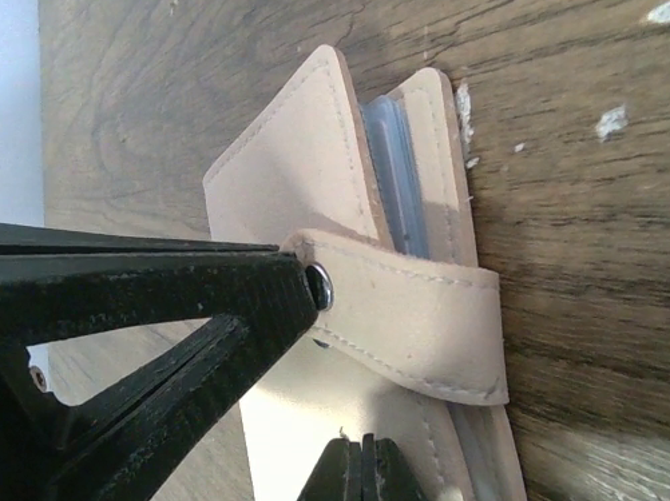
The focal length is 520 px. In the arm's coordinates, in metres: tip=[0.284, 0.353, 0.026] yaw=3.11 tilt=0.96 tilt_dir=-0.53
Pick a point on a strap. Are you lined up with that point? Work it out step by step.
Strap: pixel (419, 321)
Where the gripper would land if lowered vertically: (428, 449)
Gap right in the image ≈ 0.014 m
Gap up in the image ≈ 0.028 m
Image right, in the arm's axes = (cos(yaw), sin(yaw)) = (cos(3.11), sin(3.11)) = (-1.000, 0.032)
Image up, in the arm's axes = (-sin(yaw), cos(yaw)) = (-0.032, -1.000)
Move = gap right × image right + gap up × image up = 0.014 × (-1.000, 0.032) + 0.028 × (-0.032, -1.000) = (-0.015, -0.028) m
Goal = tip + move = (0.284, 0.353) + (-0.015, -0.028) = (0.269, 0.325) m
Length of the move = √((-0.015)² + (-0.028)²) = 0.032 m
Lined up (within 0.02 m)? 0.032 ≥ 0.02, so no
